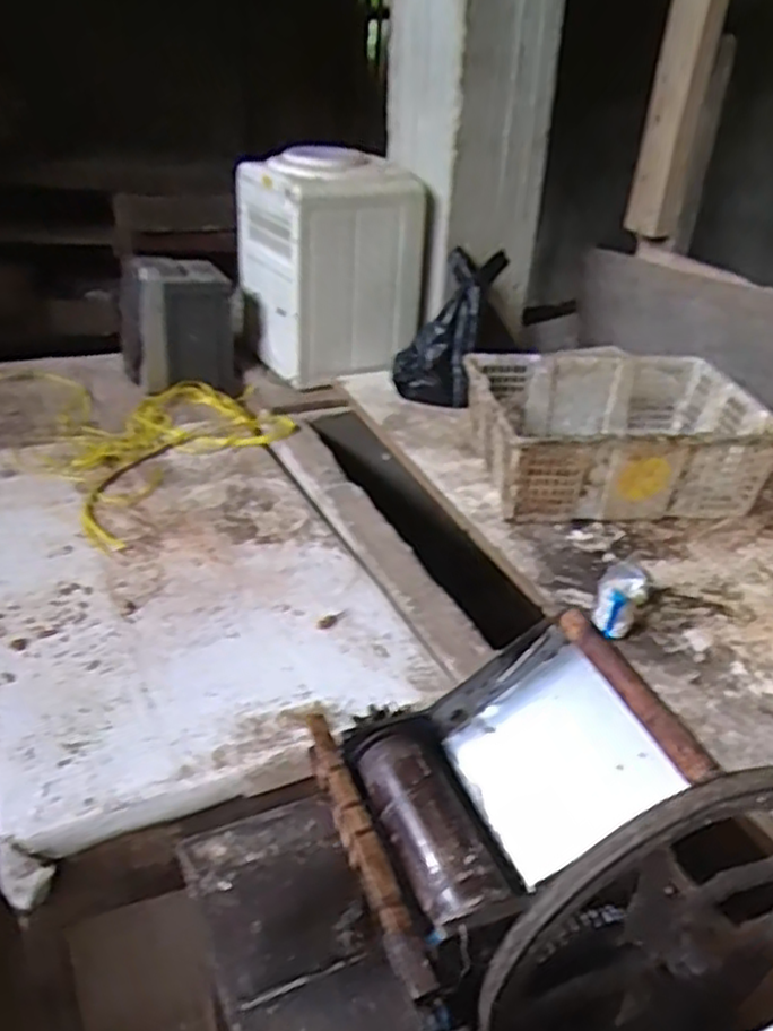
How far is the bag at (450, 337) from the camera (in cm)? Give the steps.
Edges: (462, 247), (417, 402)
Real size ≈ 33.6 cm
Size in pixels = √((462 − 417)² + (402 − 247)²) = 161 px
Focal length ≈ 810 px
Depth = focal length × real size ÷ size in pixels = 810 × 33.6 ÷ 161 = 169.0 cm
